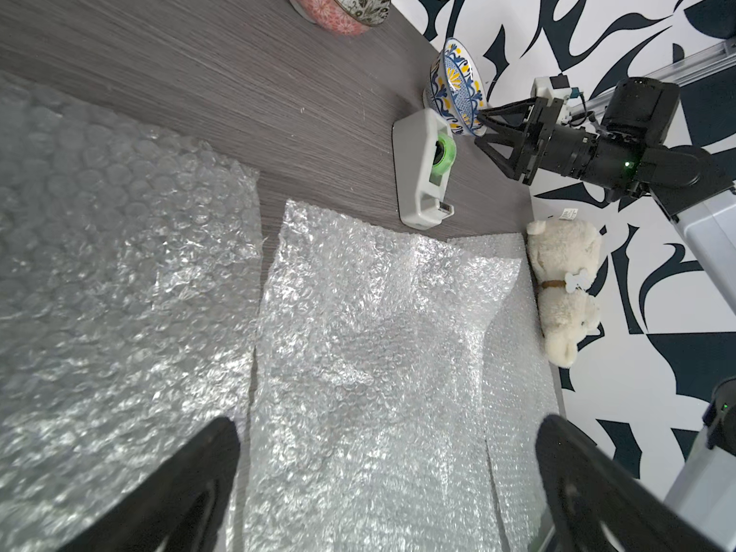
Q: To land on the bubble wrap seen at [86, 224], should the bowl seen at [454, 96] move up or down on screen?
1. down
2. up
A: 1. down
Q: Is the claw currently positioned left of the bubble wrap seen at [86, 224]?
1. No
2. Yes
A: 1. No
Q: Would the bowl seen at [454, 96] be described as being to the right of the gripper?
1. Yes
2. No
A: 1. Yes
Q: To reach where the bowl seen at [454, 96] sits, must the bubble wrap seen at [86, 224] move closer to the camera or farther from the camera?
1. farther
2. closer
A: 1. farther
